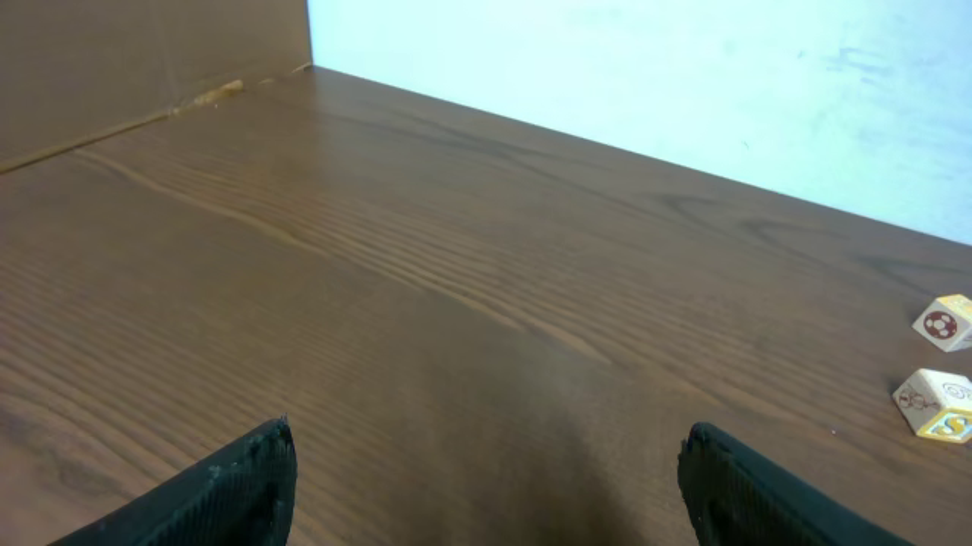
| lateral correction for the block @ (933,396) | Right |
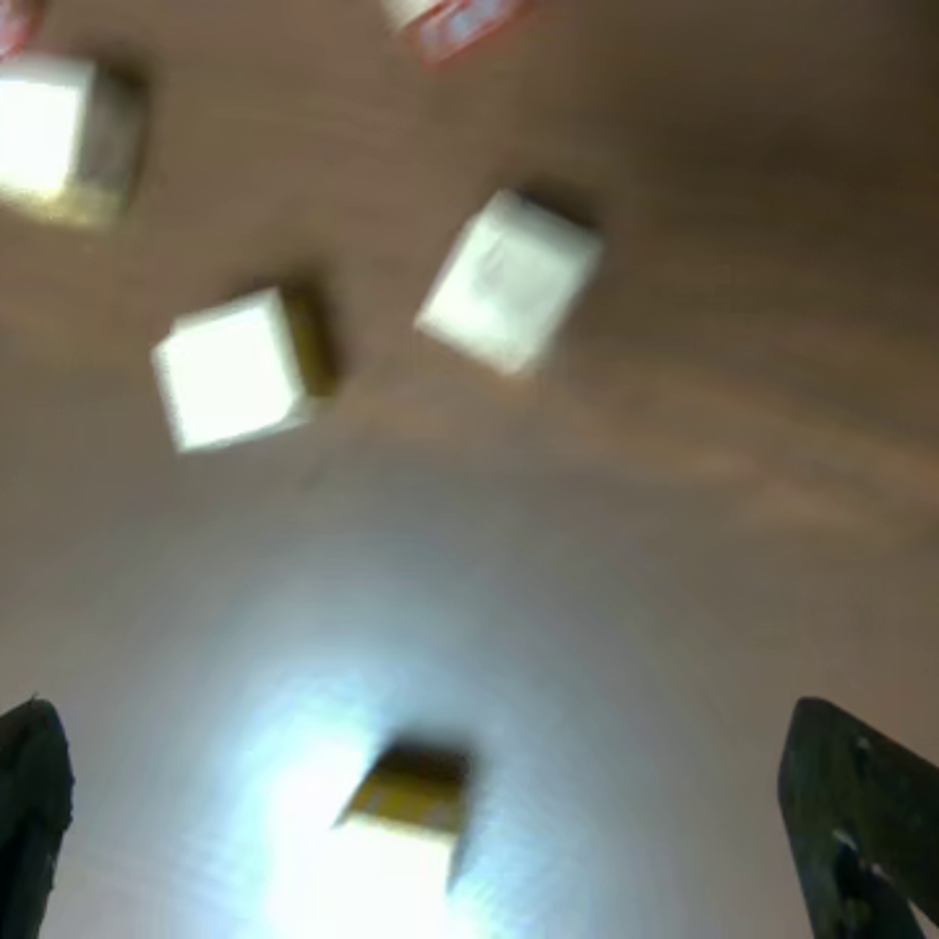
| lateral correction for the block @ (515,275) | Right |
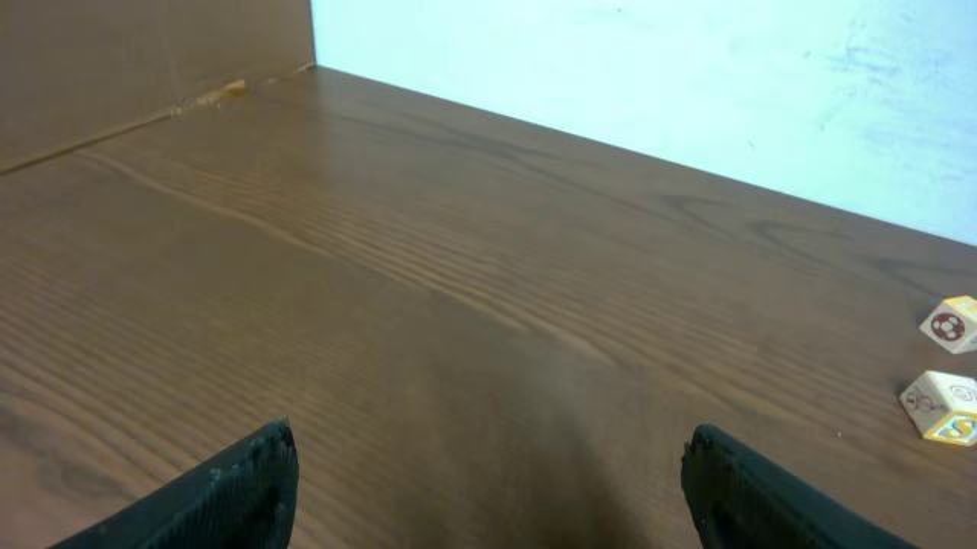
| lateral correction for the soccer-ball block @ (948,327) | Right |
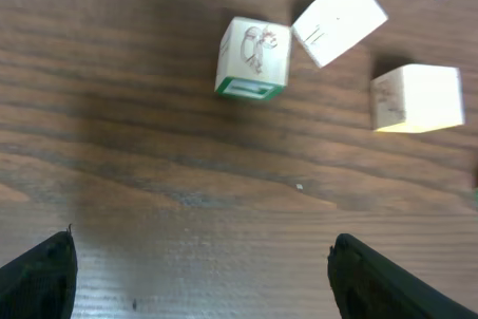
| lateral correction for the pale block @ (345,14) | Right |
